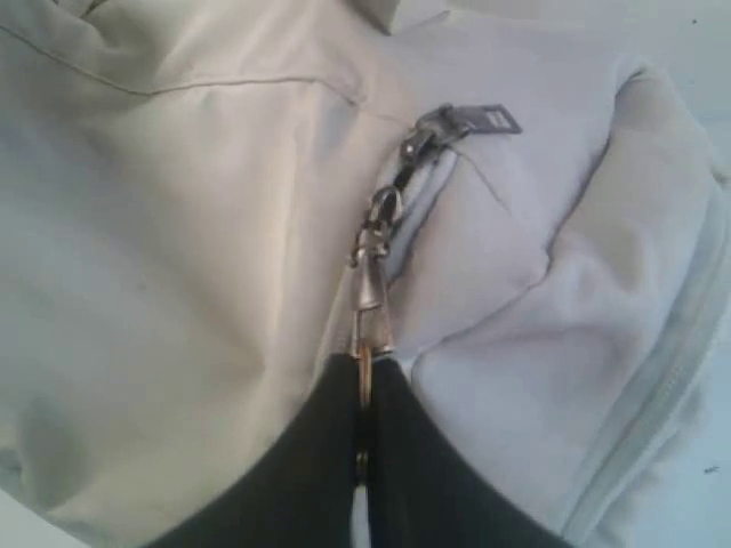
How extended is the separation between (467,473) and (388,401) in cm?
2.3

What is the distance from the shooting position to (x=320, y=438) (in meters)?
0.083

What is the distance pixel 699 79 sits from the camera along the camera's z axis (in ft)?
1.024

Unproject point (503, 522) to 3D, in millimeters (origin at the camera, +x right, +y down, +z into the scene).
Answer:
(16, 31, 65)

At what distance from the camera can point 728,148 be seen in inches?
12.01

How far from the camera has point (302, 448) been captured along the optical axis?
0.266 feet

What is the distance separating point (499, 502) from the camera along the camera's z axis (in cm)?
6.8

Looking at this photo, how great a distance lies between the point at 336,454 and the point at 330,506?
11mm

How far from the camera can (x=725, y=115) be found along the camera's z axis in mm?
307

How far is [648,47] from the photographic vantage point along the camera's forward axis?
1.056 ft

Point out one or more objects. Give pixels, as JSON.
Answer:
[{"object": "slider", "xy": [430, 130]}]

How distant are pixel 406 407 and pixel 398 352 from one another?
0.098m

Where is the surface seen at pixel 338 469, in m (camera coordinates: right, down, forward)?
(-0.004, 0.031, 0.078)

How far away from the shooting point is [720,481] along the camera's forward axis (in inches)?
11.40

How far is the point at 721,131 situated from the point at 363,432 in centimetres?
29.8
